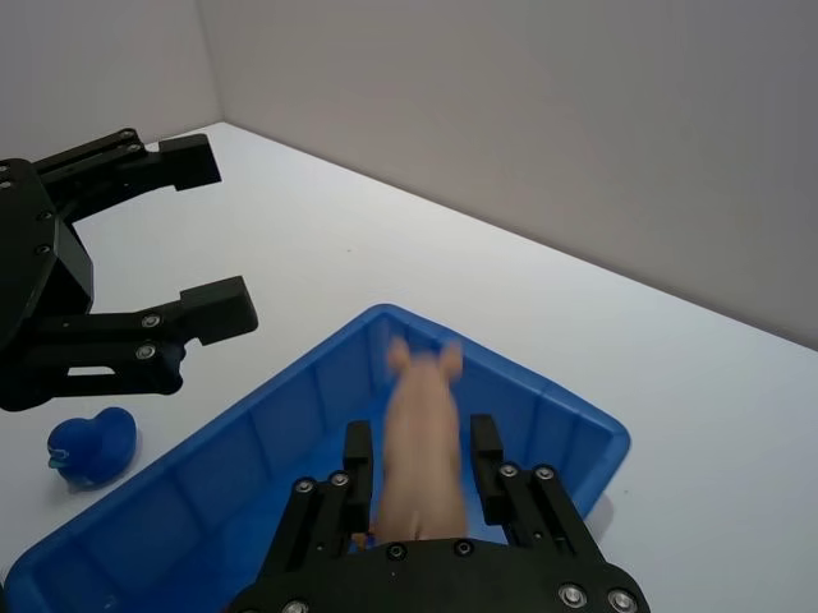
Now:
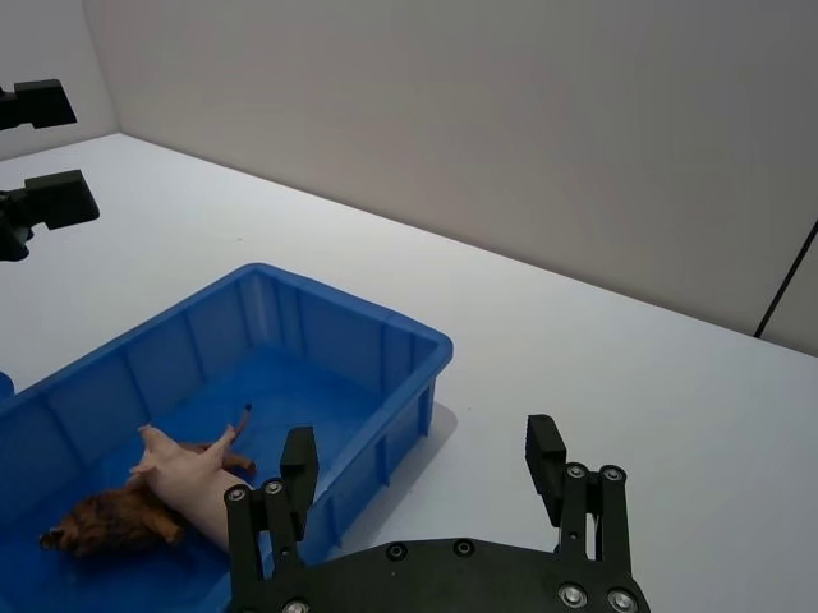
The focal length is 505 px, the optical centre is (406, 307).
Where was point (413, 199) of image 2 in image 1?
[541, 212]
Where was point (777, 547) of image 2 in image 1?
out of view
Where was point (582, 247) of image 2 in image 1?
[752, 284]
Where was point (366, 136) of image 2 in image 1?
[492, 139]
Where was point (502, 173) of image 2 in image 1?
[659, 192]
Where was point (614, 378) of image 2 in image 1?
[805, 464]
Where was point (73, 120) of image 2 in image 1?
[218, 176]
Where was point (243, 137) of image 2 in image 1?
[351, 132]
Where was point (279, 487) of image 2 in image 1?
on the gripper
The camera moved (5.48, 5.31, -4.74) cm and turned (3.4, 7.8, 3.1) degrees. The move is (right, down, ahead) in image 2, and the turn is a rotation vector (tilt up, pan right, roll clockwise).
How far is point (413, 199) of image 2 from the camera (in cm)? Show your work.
Same point in image 1: (541, 212)
Lens distortion: small
With the camera's turn undone = (541, 212) rotated by (-3.4, -7.8, -3.1) degrees = (464, 240)
Disparity in x = 464 - 413 = 51 px
Pixels from centre = 464 - 406 = 58 px
Depth = (focal length × move right - pixels from centre × move ahead) / disparity = (505 × 5.48 - 58 × (-4.74)) / 51 = (2767.4 - (-274.92)) / 51 = 3042.32 / 51 = 59.7 cm
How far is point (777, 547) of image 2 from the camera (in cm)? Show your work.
Same point in image 1: out of view, so can't triangulate
Estimated depth ≈ 28.7 cm
